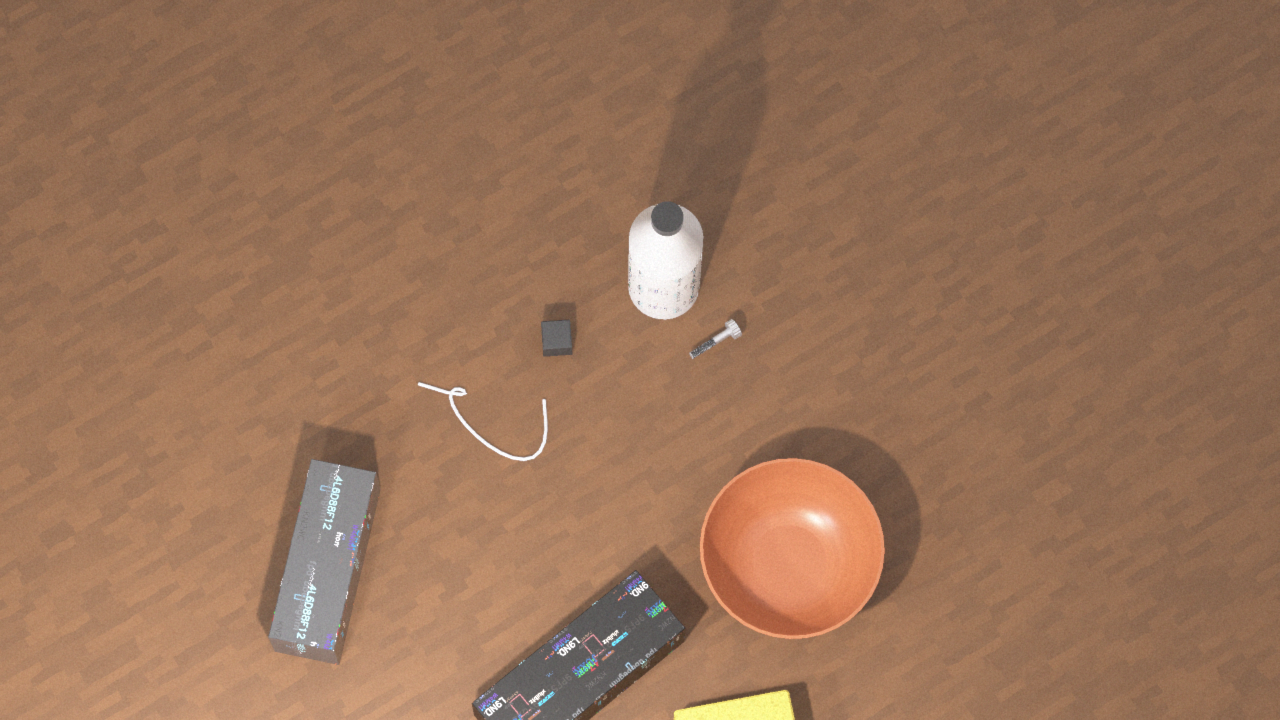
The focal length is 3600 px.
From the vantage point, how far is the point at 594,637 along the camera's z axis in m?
3.365

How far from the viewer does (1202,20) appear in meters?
3.610

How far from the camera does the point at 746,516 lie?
3.452 meters

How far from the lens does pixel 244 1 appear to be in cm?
360.7

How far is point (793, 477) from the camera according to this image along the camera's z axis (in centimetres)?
344.2

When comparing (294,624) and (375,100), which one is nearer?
(294,624)

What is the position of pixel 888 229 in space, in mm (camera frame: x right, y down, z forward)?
(245, -129, 3548)

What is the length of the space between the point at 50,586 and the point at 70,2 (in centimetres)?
59.7

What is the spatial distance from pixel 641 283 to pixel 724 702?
406 millimetres

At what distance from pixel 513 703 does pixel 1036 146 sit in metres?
0.771

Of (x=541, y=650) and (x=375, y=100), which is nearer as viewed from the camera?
(x=541, y=650)

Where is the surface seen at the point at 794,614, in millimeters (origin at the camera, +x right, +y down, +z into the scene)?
(147, 243, 3430)

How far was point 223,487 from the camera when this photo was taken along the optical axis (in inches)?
136.65

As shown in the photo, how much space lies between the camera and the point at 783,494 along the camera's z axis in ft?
11.332

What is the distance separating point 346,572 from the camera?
3376 millimetres

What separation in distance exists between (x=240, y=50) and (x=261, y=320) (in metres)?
0.282

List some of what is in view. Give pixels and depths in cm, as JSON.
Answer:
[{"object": "bottle", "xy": [665, 260], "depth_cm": 336.2}, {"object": "block", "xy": [556, 338], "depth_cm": 348.5}]
